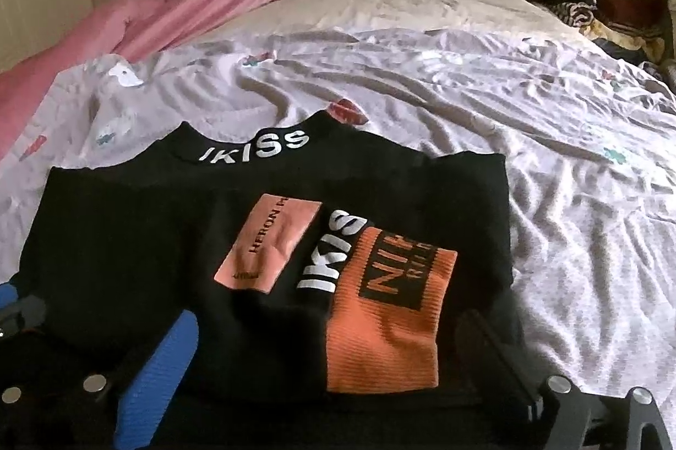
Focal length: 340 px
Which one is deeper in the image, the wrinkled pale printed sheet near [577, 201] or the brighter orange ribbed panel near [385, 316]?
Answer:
The wrinkled pale printed sheet is the more distant one.
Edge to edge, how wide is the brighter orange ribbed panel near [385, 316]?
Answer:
5.1 centimetres wide.
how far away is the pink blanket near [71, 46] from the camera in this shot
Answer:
The camera is 52.2 centimetres from the pink blanket near [71, 46].
